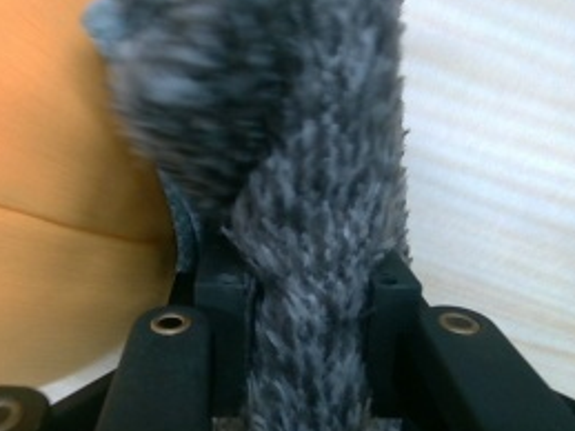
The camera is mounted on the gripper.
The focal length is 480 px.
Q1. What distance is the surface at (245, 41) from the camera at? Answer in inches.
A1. Depth: 2.8 inches.

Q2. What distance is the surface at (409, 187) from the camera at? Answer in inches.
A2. Depth: 6.3 inches.

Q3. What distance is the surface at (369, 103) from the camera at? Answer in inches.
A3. Depth: 3.0 inches.

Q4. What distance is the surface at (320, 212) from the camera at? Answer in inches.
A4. Depth: 3.0 inches.

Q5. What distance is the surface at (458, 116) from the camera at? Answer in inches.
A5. Depth: 6.6 inches.

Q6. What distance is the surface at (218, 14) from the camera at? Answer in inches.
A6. Depth: 2.8 inches.

